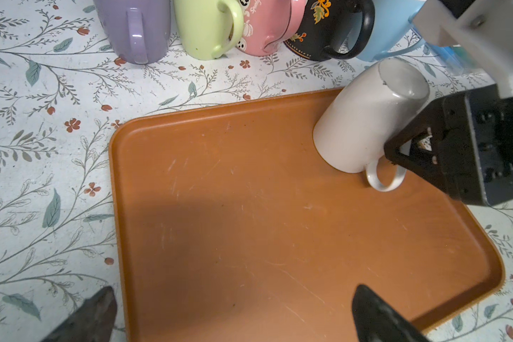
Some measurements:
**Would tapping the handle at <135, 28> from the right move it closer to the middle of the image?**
no

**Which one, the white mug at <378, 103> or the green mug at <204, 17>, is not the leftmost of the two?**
the white mug

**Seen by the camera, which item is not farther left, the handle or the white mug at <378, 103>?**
the white mug

